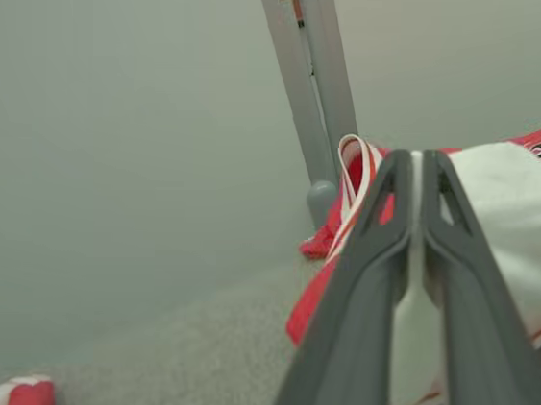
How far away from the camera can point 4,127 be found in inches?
19.58

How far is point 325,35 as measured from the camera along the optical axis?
526mm

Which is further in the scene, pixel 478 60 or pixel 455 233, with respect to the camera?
pixel 478 60

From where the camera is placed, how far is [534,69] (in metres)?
0.615

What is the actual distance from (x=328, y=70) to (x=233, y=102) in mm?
114

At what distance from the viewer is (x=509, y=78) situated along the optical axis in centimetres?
61.0

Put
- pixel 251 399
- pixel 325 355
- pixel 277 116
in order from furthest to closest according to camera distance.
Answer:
pixel 277 116, pixel 251 399, pixel 325 355

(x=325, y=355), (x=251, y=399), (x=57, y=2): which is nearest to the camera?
(x=325, y=355)

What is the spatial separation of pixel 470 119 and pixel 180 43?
0.398 metres

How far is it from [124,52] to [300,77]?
17.9 centimetres

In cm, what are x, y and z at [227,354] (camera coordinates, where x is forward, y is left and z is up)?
(24.4, 1.8, -7.1)

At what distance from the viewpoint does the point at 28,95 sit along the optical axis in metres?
0.489

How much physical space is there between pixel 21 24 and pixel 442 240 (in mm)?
483

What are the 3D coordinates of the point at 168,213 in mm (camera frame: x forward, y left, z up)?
(579, 109, -10)

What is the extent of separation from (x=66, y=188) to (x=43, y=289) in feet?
0.392

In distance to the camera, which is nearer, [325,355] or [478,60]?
[325,355]

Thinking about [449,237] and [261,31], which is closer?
[449,237]

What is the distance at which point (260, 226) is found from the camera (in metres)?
0.619

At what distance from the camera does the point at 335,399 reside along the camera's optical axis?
0.196 feet

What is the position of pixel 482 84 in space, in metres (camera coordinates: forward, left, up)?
(0.605, -0.295, 0.164)

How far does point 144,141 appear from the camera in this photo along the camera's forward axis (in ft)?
1.753

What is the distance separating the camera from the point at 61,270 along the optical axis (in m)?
0.579

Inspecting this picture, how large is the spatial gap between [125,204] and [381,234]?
51.0 centimetres
